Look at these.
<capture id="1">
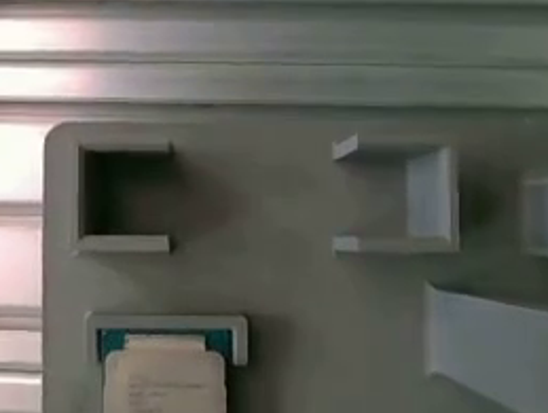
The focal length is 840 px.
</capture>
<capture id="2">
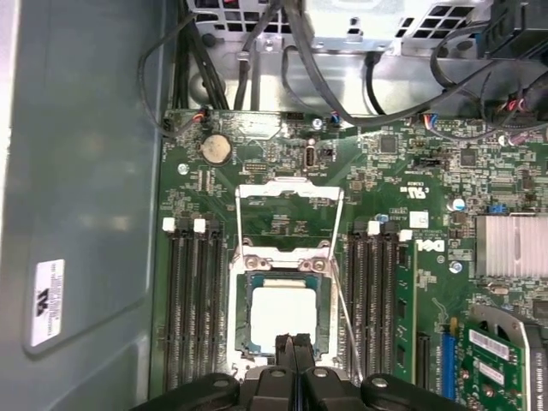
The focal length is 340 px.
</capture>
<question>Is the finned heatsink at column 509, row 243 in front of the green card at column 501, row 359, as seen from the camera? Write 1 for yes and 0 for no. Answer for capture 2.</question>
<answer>0</answer>
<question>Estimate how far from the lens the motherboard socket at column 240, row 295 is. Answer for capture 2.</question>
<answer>23.5 cm.</answer>
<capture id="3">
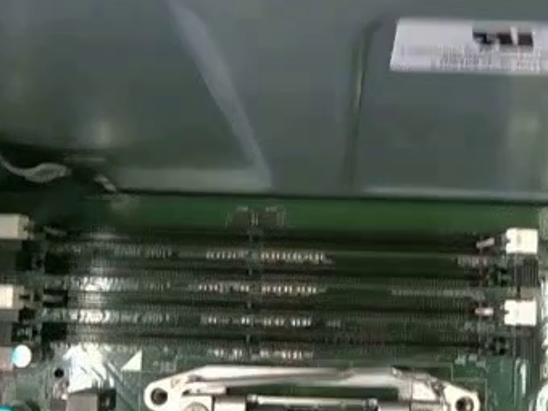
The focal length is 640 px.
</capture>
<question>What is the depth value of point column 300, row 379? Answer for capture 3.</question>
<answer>19.0 cm.</answer>
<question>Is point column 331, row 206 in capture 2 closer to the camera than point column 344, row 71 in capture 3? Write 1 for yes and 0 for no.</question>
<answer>0</answer>
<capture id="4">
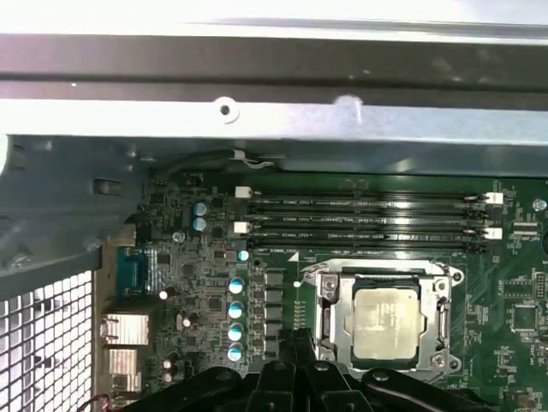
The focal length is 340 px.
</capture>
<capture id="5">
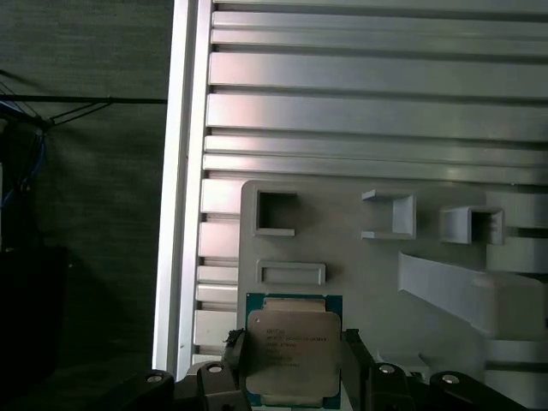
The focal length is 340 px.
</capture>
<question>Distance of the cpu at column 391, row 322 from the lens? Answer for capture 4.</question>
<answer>20.5 cm.</answer>
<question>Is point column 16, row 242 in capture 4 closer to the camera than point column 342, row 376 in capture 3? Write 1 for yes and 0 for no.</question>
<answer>1</answer>
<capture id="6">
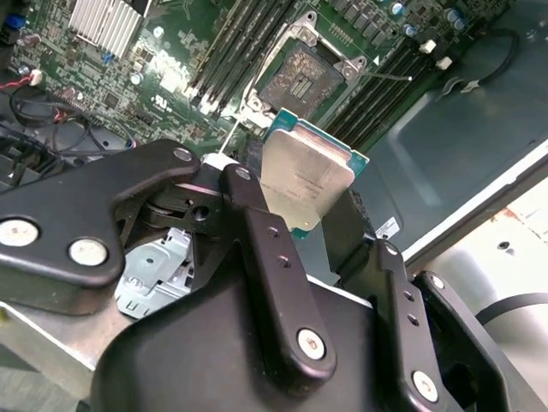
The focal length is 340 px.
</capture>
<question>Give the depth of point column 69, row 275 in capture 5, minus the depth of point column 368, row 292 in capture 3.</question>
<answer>96.0 cm.</answer>
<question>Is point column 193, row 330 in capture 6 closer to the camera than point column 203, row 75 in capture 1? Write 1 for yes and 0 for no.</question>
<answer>1</answer>
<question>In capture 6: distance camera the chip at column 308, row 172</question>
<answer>14.5 cm.</answer>
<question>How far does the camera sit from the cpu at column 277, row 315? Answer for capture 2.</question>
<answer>22.7 cm.</answer>
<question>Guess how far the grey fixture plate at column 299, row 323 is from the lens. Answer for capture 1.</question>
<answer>31.7 cm.</answer>
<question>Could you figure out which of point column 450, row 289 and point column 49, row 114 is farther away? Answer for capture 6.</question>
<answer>Point column 49, row 114.</answer>
